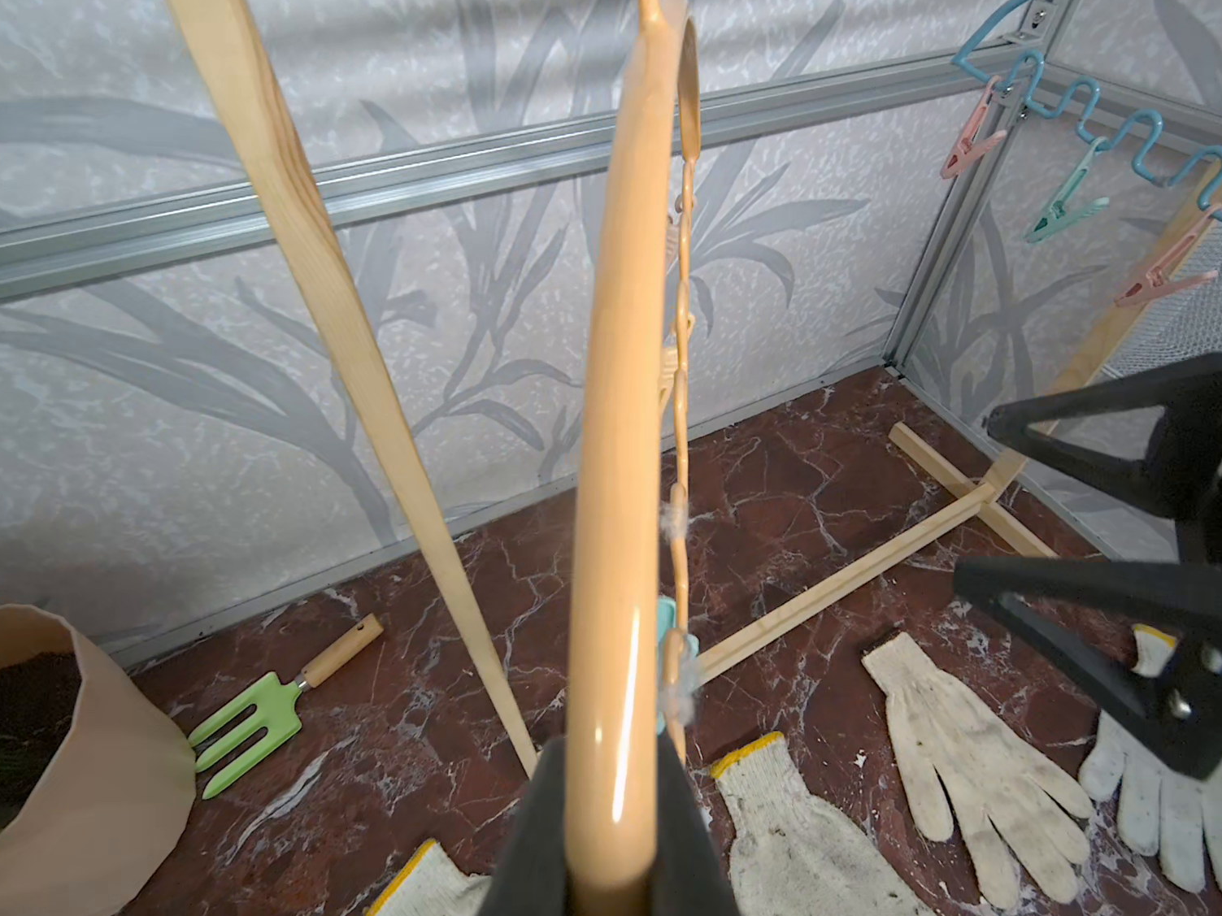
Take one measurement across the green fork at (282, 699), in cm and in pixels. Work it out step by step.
Real size ≈ 6.2 cm
Edge pixels: (263, 674), (300, 722)
Size in the image = √((300 - 263)² + (722 - 674)²) = 61 px
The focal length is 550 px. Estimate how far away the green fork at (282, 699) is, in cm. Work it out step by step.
Depth = focal length × real size / size in the image = 550 × 6.2 / 61 = 55.9 cm
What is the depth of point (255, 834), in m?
0.47
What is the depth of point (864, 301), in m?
0.81
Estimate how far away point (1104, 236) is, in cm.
61.6
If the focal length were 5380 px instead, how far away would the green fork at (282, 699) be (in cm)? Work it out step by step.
Depth = focal length × real size / size in the image = 5380 × 6.2 / 61 = 546.8 cm
